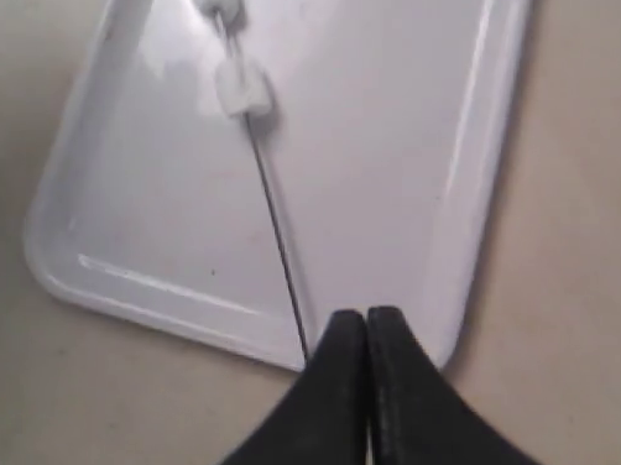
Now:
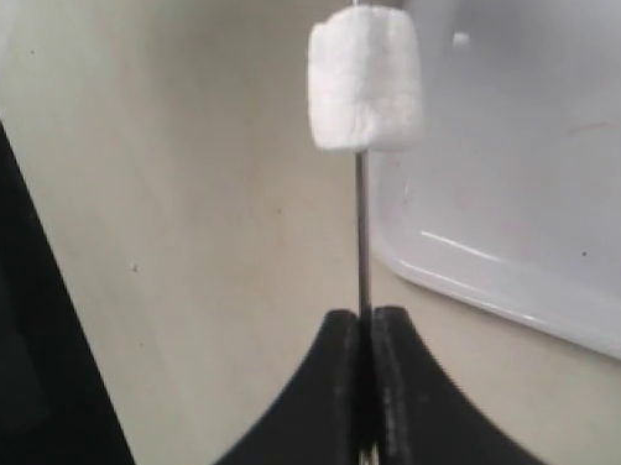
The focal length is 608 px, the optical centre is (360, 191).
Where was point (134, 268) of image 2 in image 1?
out of view
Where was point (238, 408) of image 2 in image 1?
out of view
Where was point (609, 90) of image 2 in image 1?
[234, 169]
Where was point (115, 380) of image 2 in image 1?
out of view
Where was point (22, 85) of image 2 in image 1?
out of view
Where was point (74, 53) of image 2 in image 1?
out of view
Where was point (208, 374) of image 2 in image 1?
out of view
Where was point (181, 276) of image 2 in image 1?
out of view
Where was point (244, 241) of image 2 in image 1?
out of view
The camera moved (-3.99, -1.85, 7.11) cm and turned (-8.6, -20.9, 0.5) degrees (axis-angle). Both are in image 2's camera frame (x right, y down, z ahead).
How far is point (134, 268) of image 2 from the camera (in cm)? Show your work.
In image 1: out of view, so can't triangulate
Depth ≈ 31.0 cm
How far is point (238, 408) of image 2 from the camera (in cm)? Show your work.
In image 1: out of view, so can't triangulate
Depth ≈ 27.8 cm
